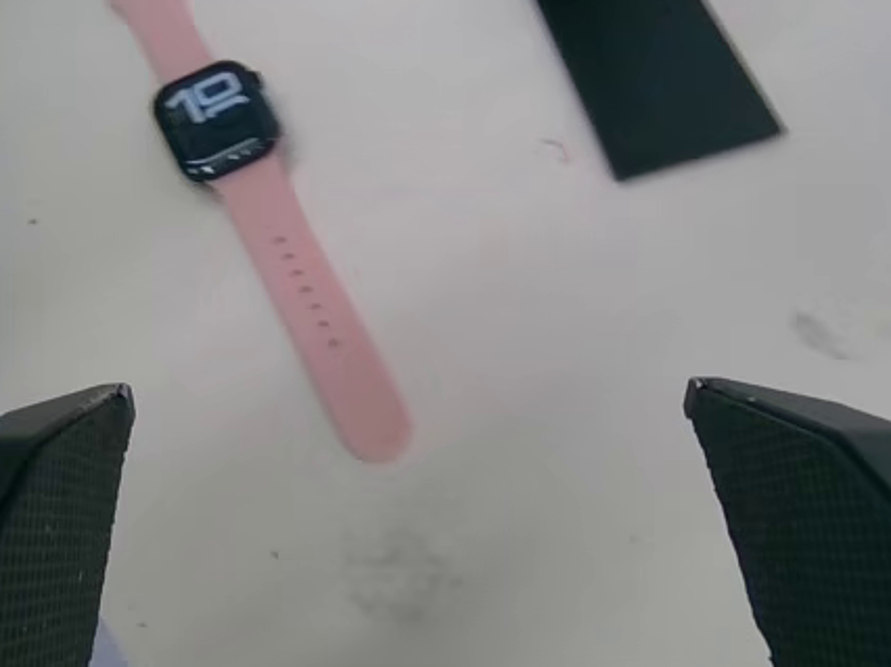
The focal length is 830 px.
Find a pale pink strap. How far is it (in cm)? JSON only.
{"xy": [339, 356], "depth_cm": 24.0}
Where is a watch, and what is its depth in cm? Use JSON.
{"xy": [214, 116], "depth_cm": 26.5}
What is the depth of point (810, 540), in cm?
7.9
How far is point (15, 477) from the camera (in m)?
0.072
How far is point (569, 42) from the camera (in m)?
0.272
